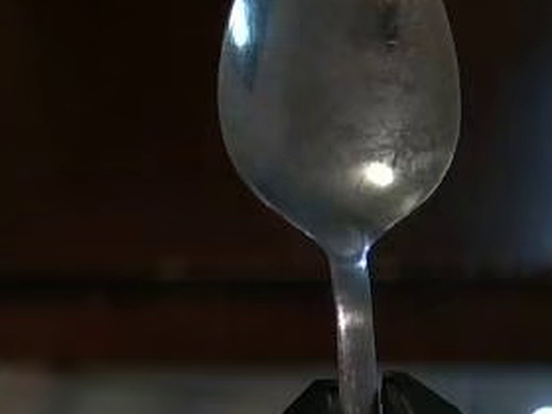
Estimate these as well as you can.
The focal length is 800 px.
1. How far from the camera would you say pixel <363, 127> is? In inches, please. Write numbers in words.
five inches
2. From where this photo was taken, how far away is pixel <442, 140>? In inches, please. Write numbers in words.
five inches
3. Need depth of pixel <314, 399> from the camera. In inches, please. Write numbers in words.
four inches
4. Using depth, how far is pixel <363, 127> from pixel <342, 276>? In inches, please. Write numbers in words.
one inch
